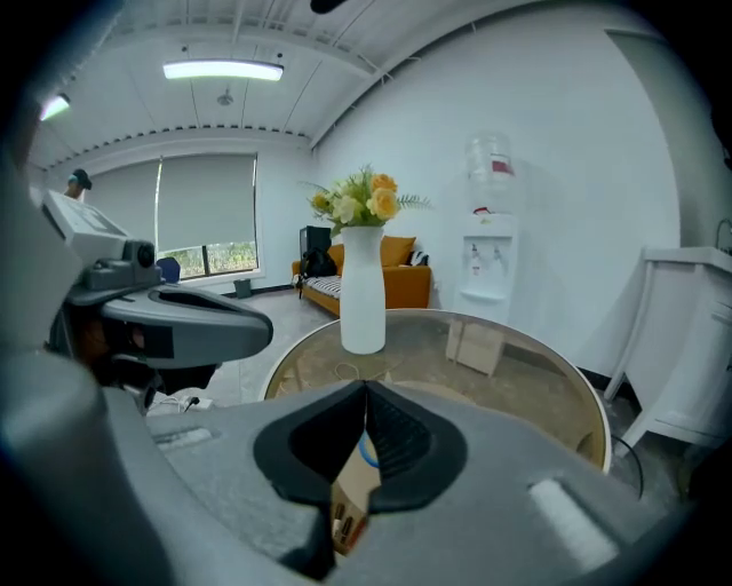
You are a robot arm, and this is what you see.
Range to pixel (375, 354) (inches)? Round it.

13 in

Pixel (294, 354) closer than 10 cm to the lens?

Nope

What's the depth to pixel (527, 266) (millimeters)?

792 mm

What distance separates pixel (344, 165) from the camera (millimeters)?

2100 mm

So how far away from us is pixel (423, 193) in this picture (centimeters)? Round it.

128 cm

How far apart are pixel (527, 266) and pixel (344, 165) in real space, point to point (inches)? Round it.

97 in

